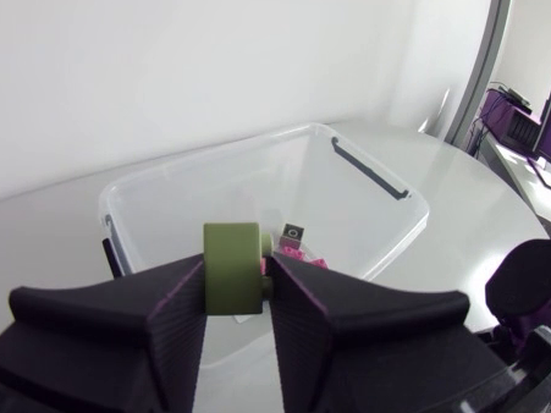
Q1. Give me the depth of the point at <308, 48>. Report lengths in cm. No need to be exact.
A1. 55

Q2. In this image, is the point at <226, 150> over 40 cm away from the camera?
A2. No.

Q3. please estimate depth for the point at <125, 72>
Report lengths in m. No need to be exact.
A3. 0.39

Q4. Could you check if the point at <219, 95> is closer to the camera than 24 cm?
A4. No.

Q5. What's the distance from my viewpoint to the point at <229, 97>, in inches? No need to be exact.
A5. 21

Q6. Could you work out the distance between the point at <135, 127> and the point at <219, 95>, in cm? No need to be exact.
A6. 18

